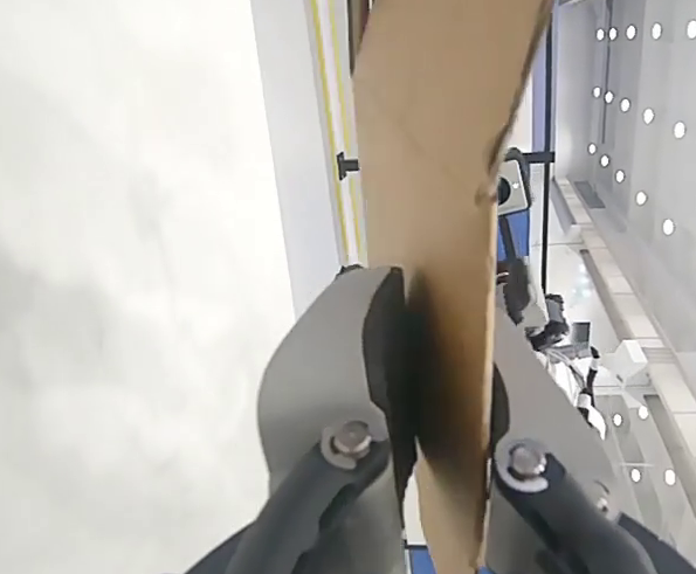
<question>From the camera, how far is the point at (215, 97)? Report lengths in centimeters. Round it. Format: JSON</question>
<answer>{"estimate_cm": 53}</answer>
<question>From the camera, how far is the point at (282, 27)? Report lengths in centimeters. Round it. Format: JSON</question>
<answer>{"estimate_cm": 248}</answer>
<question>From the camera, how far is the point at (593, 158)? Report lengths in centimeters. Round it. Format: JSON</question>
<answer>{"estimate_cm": 748}</answer>
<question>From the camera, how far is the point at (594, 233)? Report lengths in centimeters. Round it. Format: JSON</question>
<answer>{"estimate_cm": 717}</answer>
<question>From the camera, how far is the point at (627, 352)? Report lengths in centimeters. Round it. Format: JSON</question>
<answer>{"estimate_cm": 604}</answer>
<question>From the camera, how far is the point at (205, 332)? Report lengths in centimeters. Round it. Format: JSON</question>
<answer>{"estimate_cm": 52}</answer>
